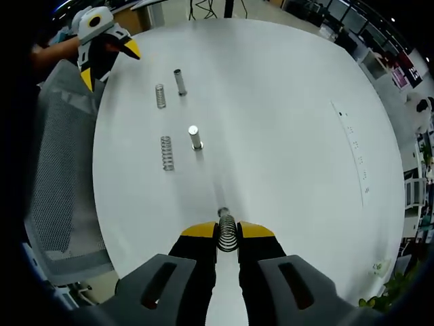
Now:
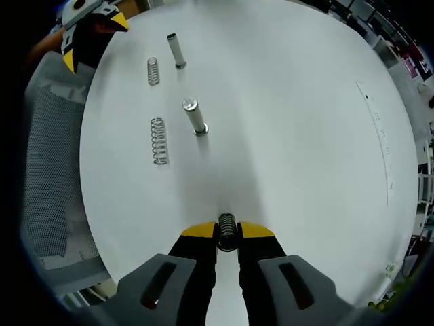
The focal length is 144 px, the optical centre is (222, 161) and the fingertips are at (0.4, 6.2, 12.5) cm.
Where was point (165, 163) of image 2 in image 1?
[171, 169]
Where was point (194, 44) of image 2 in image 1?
[194, 73]
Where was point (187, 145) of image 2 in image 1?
[187, 157]
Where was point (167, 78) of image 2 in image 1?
[171, 103]
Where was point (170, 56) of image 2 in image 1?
[174, 84]
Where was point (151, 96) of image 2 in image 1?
[159, 117]
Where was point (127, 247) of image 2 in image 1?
[134, 240]
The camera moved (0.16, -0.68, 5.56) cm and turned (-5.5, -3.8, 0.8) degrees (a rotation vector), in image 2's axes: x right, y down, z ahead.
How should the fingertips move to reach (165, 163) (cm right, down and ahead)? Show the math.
In image 1: (171, 169)
Lens distortion: small
Corrected for the turn = (171, 169) rotated by (5.5, 3.8, -0.8) degrees = (182, 156)
Disparity in x = 182 - 165 = 17 px
Pixels from centre = 182 - 222 = -40 px
Depth = (focal length × move right - pixels from centre × move ahead) / disparity = (144 × 0.16 - (-40) × 5.56) / 17 = (23.04 - (-222.4)) / 17 = 245.44 / 17 = 14.4 cm
Right of the camera ≈ -6.0 cm
Down from the camera ≈ 0.2 cm
From the fingertips = (right, down, depth) - fingertips = (-6.0, 0.2, 14.4) - (0.4, 6.2, 12.5) = (-6.4, -6.0, 1.9) cm
Is that point where the fingertips would close? no
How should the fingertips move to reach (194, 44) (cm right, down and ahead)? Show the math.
In image 1: (194, 73)
Lens distortion: too large to triangulate
Estimated depth ≈ 17.8 cm
Right of the camera ≈ -4.5 cm
Down from the camera ≈ -19.5 cm
From the fingertips = (right, down, depth) - fingertips = (-4.5, -19.5, 17.8) - (0.4, 6.2, 12.5) = (-4.9, -25.7, 5.3) cm
Is that point where the fingertips would close? no
